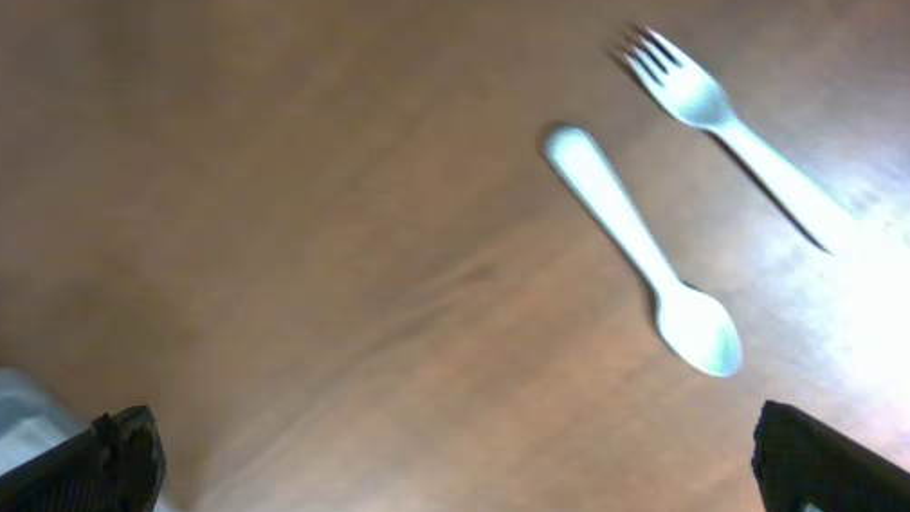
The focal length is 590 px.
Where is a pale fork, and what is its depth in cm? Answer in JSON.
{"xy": [687, 91], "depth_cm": 29.1}
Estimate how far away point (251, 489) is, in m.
0.383
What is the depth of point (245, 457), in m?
0.377
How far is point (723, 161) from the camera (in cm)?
30.3
